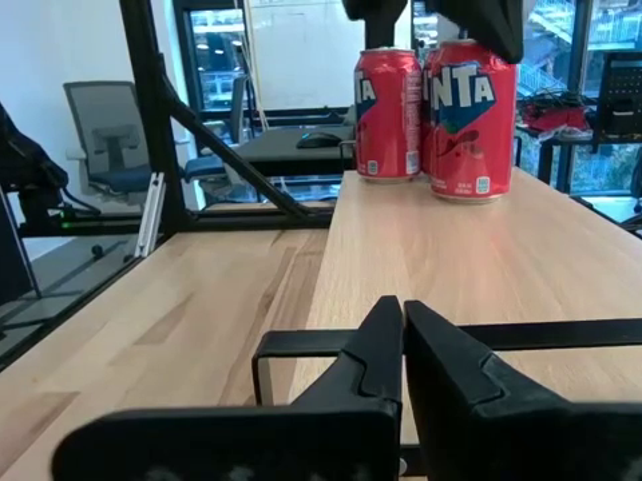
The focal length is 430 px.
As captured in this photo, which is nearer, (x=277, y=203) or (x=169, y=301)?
(x=169, y=301)

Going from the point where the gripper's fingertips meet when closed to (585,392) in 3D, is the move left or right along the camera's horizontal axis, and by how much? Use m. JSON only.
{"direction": "right", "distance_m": 0.064}

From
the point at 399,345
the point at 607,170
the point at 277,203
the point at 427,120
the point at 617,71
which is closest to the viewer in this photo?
the point at 399,345

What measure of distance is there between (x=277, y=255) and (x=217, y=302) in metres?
0.149

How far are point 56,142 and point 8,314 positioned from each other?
3.436 feet

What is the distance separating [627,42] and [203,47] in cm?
330.2

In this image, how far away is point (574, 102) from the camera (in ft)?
7.991

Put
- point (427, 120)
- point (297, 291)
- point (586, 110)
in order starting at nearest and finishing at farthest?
point (427, 120) → point (297, 291) → point (586, 110)

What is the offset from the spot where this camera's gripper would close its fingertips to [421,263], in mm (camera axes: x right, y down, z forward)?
(34, -6, 130)

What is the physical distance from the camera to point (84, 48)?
2885 mm

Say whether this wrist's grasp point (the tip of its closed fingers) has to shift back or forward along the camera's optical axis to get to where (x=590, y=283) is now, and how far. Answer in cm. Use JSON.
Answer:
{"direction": "forward", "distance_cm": 9.3}

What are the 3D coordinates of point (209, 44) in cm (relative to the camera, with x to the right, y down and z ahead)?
(-90.1, -160.4, 365.9)

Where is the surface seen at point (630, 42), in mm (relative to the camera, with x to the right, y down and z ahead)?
(2292, -1477, 2954)

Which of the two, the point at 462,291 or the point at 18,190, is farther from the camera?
the point at 18,190

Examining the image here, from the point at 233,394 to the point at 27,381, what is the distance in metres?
0.196

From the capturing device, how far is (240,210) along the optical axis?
86.6 centimetres

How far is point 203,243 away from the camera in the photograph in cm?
73.9

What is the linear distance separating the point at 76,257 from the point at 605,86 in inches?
135.42

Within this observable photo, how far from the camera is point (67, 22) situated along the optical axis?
2.780m

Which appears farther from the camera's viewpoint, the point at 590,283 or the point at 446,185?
the point at 446,185

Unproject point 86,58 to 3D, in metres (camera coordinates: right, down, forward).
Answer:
(-1.467, -1.151, 2.895)

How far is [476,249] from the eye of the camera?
25.2 cm

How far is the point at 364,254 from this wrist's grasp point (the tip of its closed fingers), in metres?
0.149

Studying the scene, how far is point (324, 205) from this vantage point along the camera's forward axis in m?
0.879

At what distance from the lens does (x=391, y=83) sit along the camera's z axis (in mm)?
369

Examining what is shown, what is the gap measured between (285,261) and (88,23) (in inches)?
118.29

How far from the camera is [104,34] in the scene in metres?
2.996
